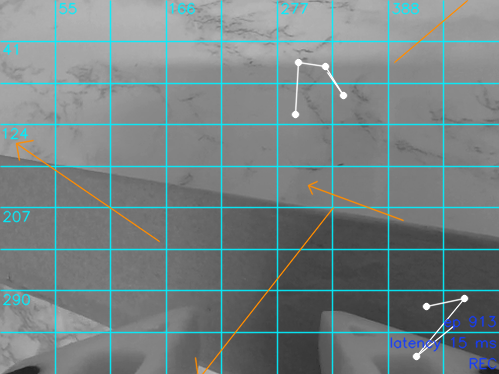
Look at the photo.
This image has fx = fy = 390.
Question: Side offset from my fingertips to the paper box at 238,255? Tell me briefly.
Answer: Looks like 0.7 centimeters to the left.

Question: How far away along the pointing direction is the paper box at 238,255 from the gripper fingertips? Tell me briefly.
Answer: 2.8 centimeters ahead.

